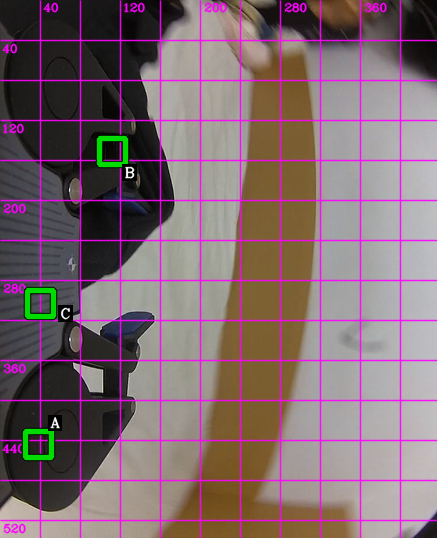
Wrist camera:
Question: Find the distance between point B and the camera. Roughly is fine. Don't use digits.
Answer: eight centimetres

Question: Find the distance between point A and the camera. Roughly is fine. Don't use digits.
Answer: four centimetres

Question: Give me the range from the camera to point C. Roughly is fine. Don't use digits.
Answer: five centimetres

